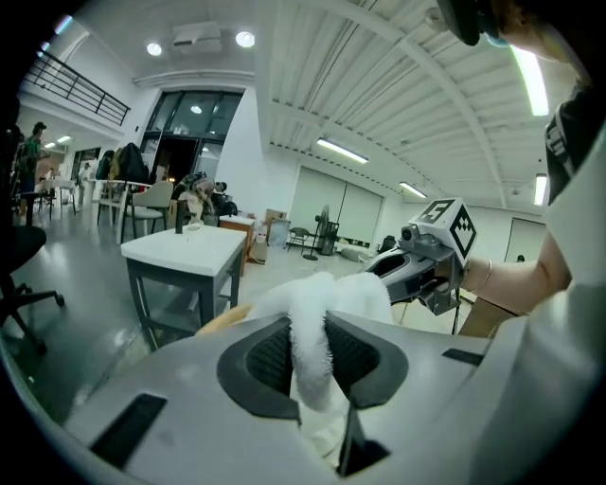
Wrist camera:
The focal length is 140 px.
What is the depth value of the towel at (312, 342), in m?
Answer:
About 0.09 m from the camera.
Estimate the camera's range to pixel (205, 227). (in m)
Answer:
Its depth is about 0.91 m.
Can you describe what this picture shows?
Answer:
A fisheye view from a gripper holding a fluffy white cloth in a large white-walled room with tables, chairs and people, while another hand-held device with black-and-white markers is seen on the right.
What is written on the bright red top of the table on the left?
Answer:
The top of that table is white, not red, and no writing can be seen on it.
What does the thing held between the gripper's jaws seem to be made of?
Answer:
It seems to be made of soft, fluffy fabric.
